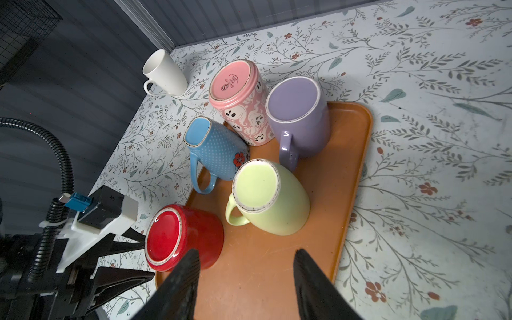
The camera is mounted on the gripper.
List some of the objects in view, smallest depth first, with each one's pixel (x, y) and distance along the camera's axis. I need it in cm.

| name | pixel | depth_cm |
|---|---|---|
| light green mug | [265, 194] | 18.7 |
| purple mug | [297, 111] | 22.9 |
| red mug | [175, 229] | 24.5 |
| pink mug | [238, 91] | 24.5 |
| orange tray | [252, 278] | 25.6 |
| blue mug | [221, 151] | 28.2 |
| white mug | [161, 70] | 46.6 |

